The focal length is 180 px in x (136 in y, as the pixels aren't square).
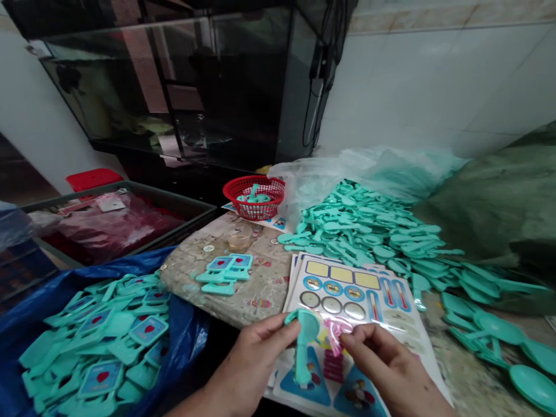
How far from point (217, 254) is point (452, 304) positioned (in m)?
0.501

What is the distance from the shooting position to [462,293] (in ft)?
1.260

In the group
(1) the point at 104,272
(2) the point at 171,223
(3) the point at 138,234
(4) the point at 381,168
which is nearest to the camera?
(1) the point at 104,272

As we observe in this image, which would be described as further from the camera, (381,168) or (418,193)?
(418,193)

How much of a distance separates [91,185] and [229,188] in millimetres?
1536

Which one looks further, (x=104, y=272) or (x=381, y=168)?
(x=381, y=168)

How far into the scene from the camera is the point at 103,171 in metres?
1.524

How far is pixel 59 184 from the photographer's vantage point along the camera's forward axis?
1.349 m

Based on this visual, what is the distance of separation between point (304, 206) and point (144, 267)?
0.491 metres

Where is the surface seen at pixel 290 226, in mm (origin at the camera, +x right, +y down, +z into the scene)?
(36, 70, 529)

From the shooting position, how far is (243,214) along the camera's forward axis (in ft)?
1.838

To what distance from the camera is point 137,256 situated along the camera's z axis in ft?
1.524

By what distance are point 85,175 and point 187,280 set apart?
1.655 m

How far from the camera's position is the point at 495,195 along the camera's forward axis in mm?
456

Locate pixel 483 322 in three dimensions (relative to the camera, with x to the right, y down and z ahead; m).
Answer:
(0.355, 0.263, 0.322)

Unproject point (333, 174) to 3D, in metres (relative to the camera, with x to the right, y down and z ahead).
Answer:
(0.140, -0.113, 0.472)

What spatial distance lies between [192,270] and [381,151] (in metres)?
0.617

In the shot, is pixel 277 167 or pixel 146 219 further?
pixel 146 219

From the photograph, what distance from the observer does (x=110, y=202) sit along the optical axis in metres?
0.834

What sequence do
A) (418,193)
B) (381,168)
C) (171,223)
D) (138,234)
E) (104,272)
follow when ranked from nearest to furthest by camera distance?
(104,272), (381,168), (418,193), (138,234), (171,223)

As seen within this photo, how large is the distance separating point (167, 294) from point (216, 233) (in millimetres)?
215

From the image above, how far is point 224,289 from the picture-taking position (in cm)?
33.7

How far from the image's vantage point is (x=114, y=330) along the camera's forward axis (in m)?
0.317
